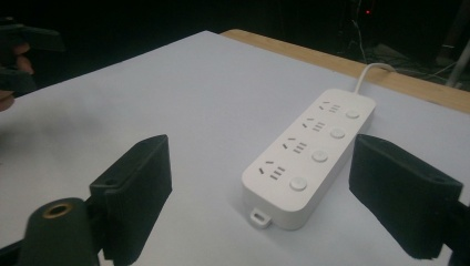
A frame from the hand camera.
How wide is the power strip at x=310, y=151 where the fingers would close on it? Answer: 6.9 centimetres, roughly.
